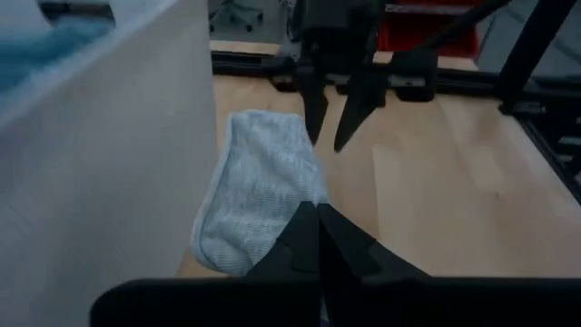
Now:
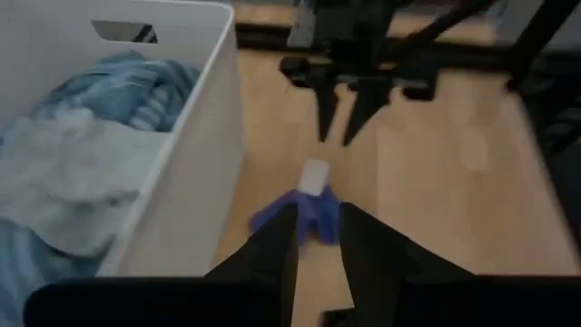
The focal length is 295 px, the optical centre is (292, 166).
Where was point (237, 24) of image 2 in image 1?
[215, 53]
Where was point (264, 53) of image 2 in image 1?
[244, 79]
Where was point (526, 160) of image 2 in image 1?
[543, 176]
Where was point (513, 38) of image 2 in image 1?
[498, 68]
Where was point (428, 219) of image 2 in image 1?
[443, 241]
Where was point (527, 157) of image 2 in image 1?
[543, 173]
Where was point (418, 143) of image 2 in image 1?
[418, 159]
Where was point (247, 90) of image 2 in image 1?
[223, 110]
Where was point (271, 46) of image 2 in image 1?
[253, 73]
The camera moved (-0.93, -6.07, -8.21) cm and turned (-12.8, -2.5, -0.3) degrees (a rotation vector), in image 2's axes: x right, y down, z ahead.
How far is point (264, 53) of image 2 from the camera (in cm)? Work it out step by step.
Same point in image 1: (244, 79)
Lens distortion: small
Without the rotation = (244, 79) rotated by (12.8, 2.5, 0.3) degrees = (254, 2)
Disparity in y = 2 - 53 = -51 px
Pixels from centre = 2 - 166 = -164 px
Depth = (focal length * move down - pixels from centre * move ahead) / disparity = (295 * (-6.07) - (-164) * (-8.21)) / (-51) = (-1790.65 - 1346.44) / (-51) = -3137.09 / (-51) = 61.5 cm
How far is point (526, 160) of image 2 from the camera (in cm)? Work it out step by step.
Same point in image 1: (543, 176)
Lens distortion: small
Without the rotation = (543, 176) rotated by (12.8, 2.5, 0.3) degrees = (571, 110)
Disparity in y = 110 - 160 = -50 px
Pixels from centre = 110 - 166 = -56 px
Depth = (focal length * move down - pixels from centre * move ahead) / disparity = (295 * (-6.07) - (-56) * (-8.21)) / (-50) = (-1790.65 - 459.76) / (-50) = -2250.41 / (-50) = 45.0 cm
